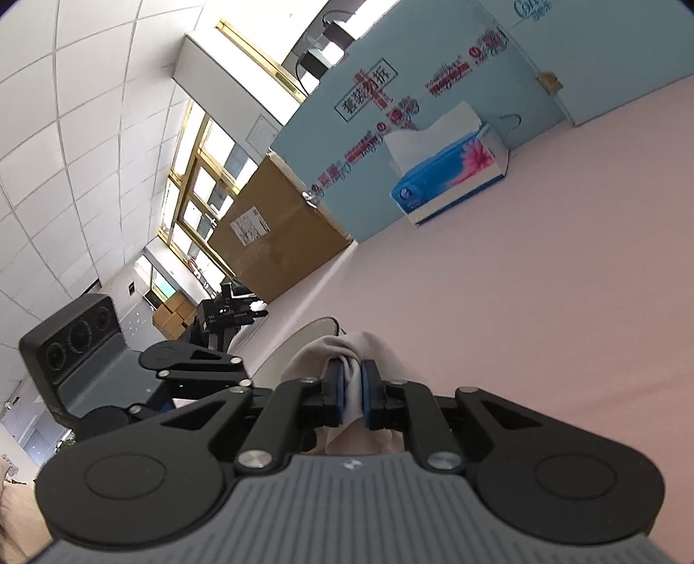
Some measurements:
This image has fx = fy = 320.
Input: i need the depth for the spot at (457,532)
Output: Roughly 0.04 meters
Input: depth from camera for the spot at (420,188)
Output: Roughly 0.41 meters
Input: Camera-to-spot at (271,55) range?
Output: Roughly 2.36 meters
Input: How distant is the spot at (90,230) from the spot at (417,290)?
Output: Roughly 4.05 meters
